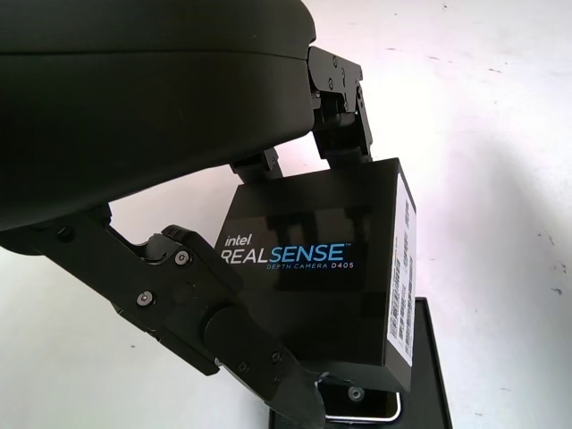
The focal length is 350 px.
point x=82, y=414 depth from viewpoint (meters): 0.229
